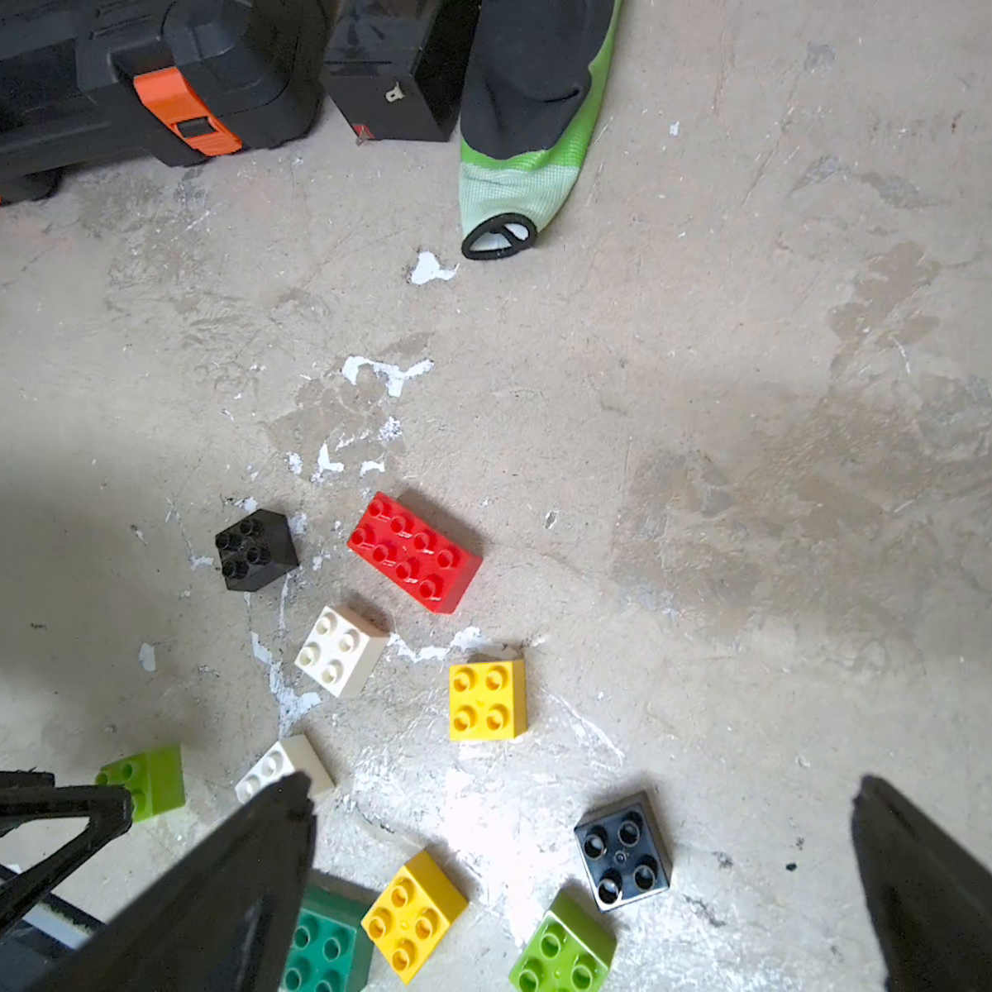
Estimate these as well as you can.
3 centimeters forward along the gripper axis — would that still leave it short of the yellow brick @ x=422, y=903? Answer yes or no. Yes.
move needed by the fingertips to reach the small black box @ x=395, y=64, gripper frame
[cm] It needs 10.3 centimeters left, 15.0 centimeters up and 32.5 centimeters forward.
Give me the side offset to the yellow brick @ x=422, y=903, measured from the fingertips. [cm] Probably 6.6 centimeters left.
Need the vertical delta between the gripper's pointing axis and the yellow brick @ x=422, y=903 in tool coordinates. [cm] 17.5 centimeters down.
